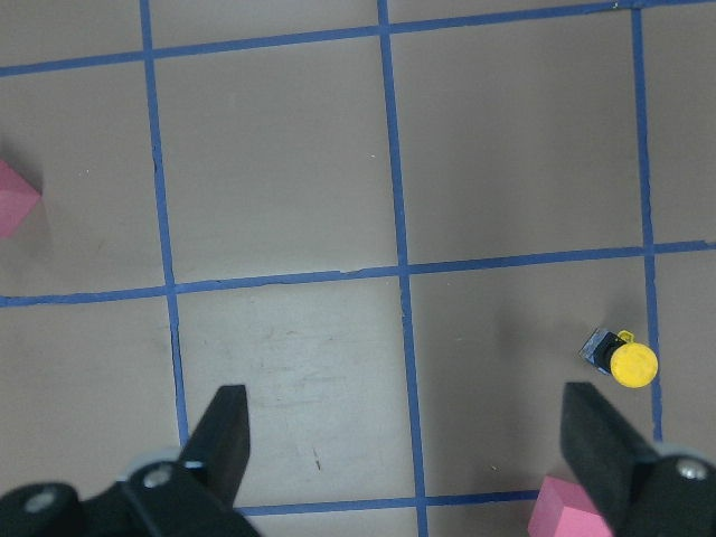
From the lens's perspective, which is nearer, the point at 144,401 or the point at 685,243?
the point at 685,243

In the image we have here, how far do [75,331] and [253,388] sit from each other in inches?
7.66

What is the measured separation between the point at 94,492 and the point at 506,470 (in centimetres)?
42.9

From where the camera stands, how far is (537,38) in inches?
19.83

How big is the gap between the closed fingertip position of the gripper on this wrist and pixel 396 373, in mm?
375

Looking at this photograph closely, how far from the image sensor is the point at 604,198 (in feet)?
1.667

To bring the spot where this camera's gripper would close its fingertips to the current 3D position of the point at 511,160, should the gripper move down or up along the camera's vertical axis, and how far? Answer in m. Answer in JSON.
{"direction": "up", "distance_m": 0.142}

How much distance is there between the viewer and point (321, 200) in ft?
1.712

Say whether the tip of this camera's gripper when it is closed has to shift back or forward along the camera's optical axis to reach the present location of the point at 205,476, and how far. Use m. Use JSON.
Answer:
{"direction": "back", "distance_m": 0.050}

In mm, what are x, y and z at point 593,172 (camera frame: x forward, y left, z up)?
(507, -220, 91)

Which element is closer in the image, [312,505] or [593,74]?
[593,74]

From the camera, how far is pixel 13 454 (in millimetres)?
551

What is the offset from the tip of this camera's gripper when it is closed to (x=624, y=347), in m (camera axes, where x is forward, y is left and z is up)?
(0.284, -0.207, -0.030)

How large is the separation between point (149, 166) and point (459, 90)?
0.318 metres

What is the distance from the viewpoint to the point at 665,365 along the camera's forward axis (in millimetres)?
514

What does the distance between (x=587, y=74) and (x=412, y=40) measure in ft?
0.566

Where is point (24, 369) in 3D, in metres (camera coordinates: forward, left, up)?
(0.546, 0.359, -0.108)

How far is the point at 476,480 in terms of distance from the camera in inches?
20.78

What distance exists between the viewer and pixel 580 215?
1.673 ft

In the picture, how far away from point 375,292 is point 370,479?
0.628ft

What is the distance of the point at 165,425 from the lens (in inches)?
21.32

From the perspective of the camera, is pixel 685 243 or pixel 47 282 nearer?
pixel 685 243

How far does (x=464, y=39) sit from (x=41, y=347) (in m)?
0.531

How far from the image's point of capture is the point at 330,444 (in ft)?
1.752

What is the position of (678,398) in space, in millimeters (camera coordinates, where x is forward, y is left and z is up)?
(515, -308, -131)
